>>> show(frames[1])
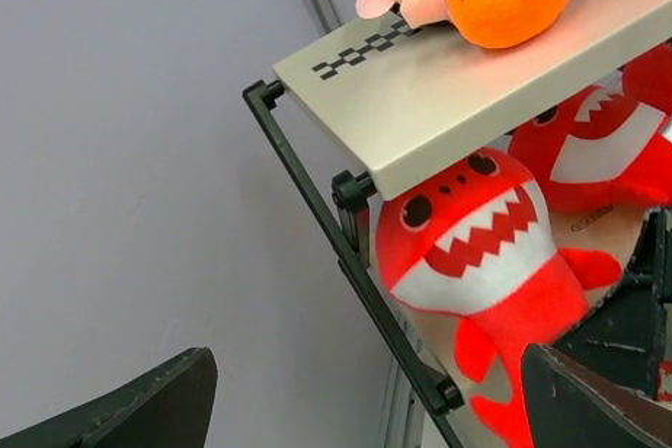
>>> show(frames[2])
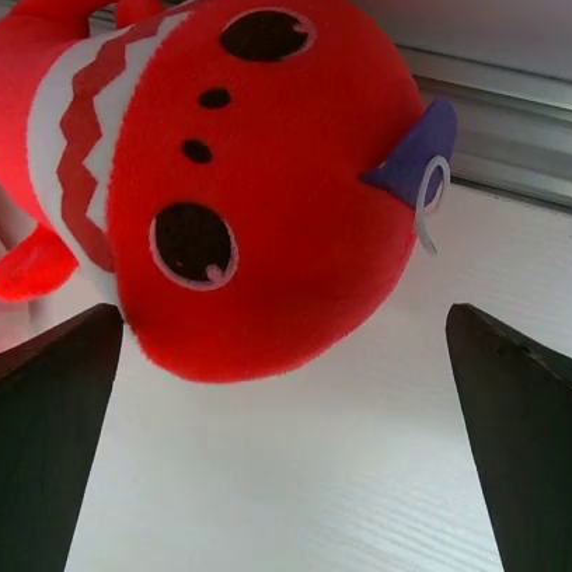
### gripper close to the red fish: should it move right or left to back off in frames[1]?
Left.

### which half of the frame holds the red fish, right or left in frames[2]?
Left.

